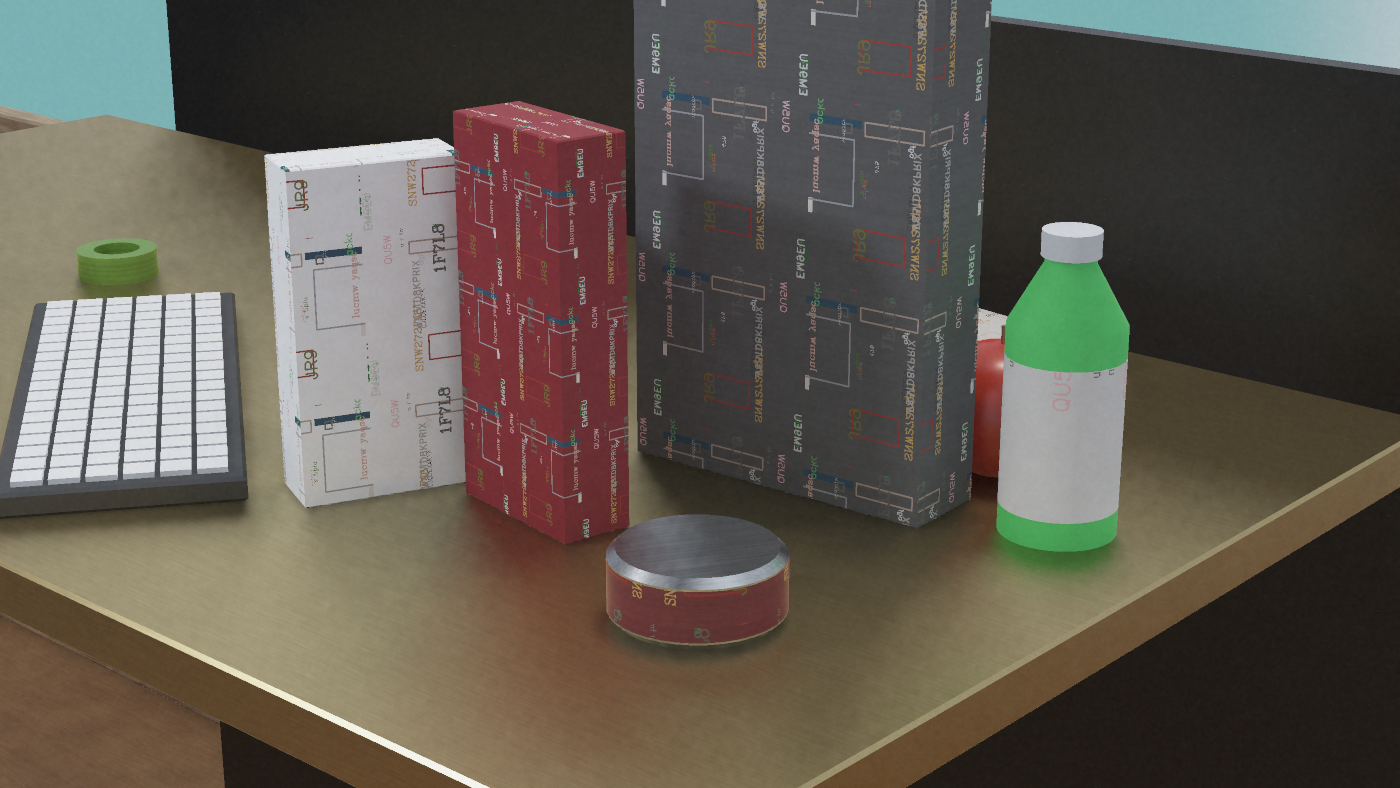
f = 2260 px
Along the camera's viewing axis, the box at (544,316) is 1110 millimeters out.
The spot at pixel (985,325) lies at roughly 1453 millimeters from the camera.
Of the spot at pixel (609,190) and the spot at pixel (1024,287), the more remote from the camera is the spot at pixel (1024,287).
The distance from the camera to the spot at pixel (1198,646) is 1564 millimeters.
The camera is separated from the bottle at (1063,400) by 1105 millimeters.
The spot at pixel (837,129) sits 1125 millimeters from the camera.
